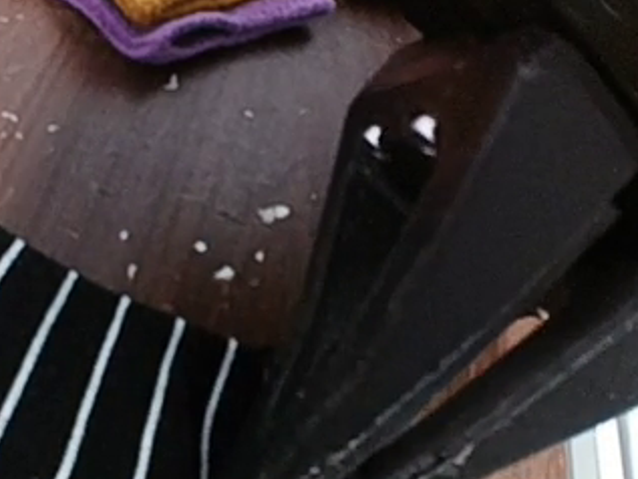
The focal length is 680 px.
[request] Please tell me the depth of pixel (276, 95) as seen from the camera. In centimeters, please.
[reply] 17 centimeters, roughly.
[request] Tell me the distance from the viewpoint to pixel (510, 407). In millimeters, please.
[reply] Somewhere near 87 millimeters.
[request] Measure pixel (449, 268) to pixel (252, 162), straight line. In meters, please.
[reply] 0.09 meters
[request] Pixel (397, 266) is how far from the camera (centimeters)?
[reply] 8 centimeters, roughly.
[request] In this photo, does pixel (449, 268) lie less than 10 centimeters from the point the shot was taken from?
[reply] Yep.
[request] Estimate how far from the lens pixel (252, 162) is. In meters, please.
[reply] Roughly 0.16 meters.
